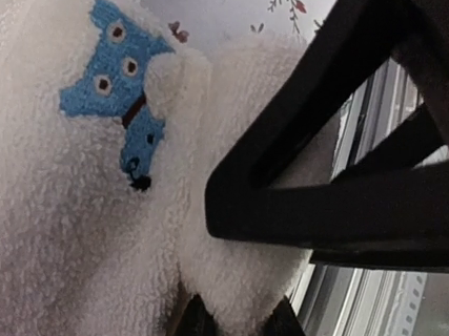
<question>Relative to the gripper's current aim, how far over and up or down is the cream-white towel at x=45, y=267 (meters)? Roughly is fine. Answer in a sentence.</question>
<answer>In its own frame, the gripper should go toward the cream-white towel by 0.05 meters to the left and 0.02 meters up.</answer>
